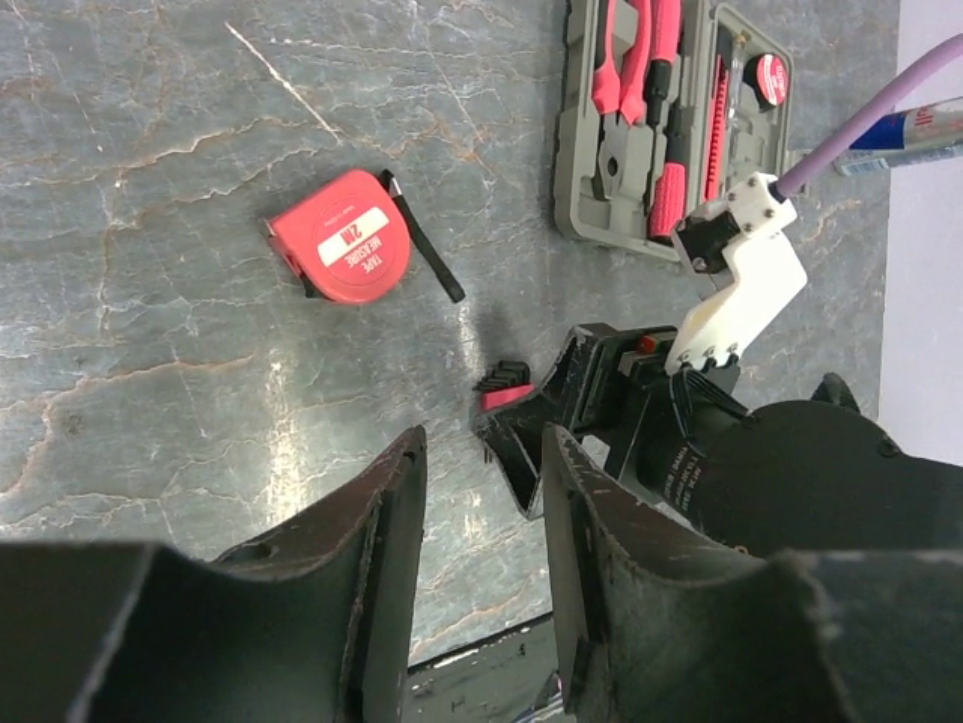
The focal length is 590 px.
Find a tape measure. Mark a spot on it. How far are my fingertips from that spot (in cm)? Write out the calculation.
Where the fingertips would meet: at (482, 441), depth ~ 14.9 cm
Tape measure: at (342, 240), depth ~ 27.8 cm
Forward = object depth - fingertip depth = 27.8 - 14.9 = 12.9 cm
Right of the fingertips ~ -6.8 cm
Down from the fingertips ~ -7.8 cm
Distance = sqrt(forward**2 + right**2 + down**2) = sqrt(12.9**2 + (-6.8)**2 + (-7.8)**2) = 16.5 cm
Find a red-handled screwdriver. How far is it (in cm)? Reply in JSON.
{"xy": [670, 26], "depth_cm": 40.4}
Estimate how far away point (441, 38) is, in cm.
32.6
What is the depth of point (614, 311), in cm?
42.6
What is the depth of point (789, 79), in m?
0.521
